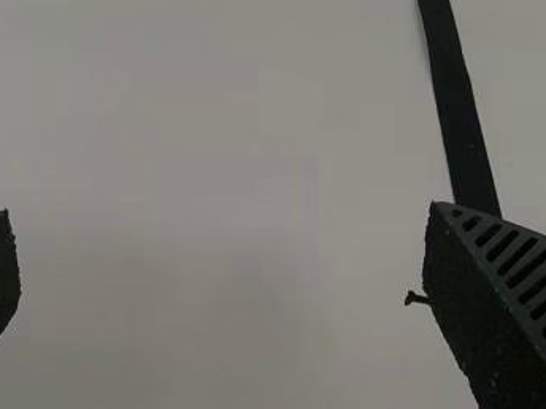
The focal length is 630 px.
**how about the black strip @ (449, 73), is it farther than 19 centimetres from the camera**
Yep

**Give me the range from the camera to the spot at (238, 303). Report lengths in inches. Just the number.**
11.9

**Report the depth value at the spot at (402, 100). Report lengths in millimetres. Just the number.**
399

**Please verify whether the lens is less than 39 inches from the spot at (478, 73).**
Yep

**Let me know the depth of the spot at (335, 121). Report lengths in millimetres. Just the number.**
385

